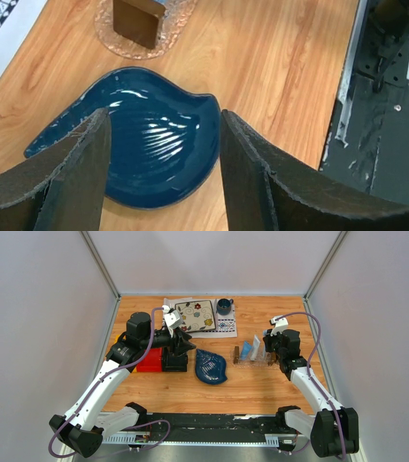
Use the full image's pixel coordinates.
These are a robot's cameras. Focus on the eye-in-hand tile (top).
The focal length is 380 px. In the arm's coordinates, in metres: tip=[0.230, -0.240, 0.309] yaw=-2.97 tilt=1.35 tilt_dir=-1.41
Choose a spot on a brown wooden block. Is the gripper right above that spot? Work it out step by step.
Brown wooden block: at (138, 17)
Spot straight below the gripper: (148, 207)
Gap right in the picture ≈ -0.019 m
Gap up in the picture ≈ 0.204 m
Picture right, in the arm's axes = (cos(yaw), sin(yaw)) = (cos(-2.97), sin(-2.97)) = (-0.985, -0.171)
Picture up, in the arm's axes = (-sin(yaw), cos(yaw)) = (0.171, -0.985)
Move = gap right * picture right + gap up * picture up = -0.019 * (-0.985, -0.171) + 0.204 * (0.171, -0.985) = (0.054, -0.198) m
Goal = tip + move = (0.230, -0.240) + (0.054, -0.198) = (0.284, -0.438) m
Length of the move = sqrt(0.054^2 + (-0.198)^2) = 0.205 m
Lined up (within 0.02 m)? 0.205 >= 0.02, so no
